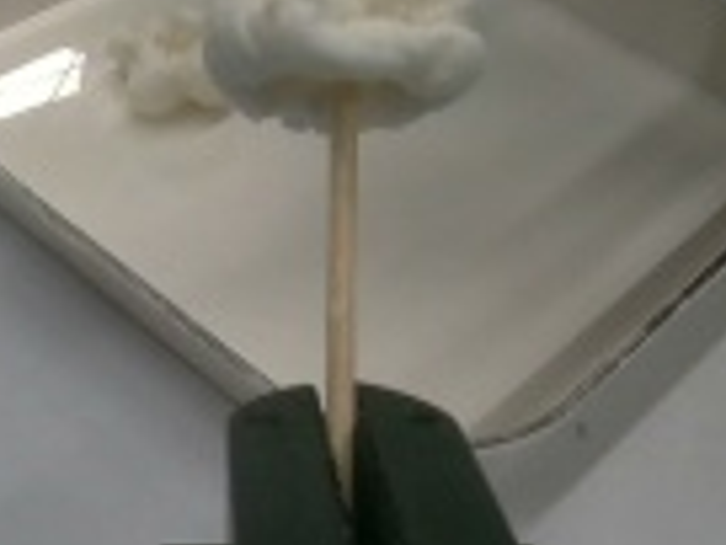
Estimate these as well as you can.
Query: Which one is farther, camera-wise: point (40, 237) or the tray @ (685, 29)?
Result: tray @ (685, 29)
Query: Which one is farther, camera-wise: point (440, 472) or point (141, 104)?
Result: point (141, 104)
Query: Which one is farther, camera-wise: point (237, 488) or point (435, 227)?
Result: point (435, 227)
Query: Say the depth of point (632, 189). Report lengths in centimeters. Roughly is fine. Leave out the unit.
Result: 24
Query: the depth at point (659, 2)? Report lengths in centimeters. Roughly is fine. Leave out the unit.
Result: 27
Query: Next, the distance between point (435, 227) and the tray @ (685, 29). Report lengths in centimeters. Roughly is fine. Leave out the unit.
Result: 8
